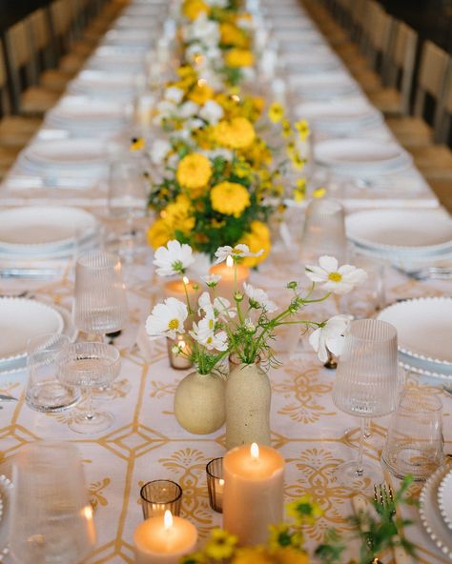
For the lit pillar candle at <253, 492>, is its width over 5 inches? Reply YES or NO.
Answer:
NO
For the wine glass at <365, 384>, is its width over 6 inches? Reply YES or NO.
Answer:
NO
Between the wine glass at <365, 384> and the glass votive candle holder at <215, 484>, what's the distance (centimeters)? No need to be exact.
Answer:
The distance is about 23 centimeters.
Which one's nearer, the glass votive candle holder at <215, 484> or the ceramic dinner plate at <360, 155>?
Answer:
The glass votive candle holder, it seems.
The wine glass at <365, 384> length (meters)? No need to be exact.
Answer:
around 0.22 meters
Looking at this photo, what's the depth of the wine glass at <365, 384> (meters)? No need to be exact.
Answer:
Its depth is about 1.54 meters.
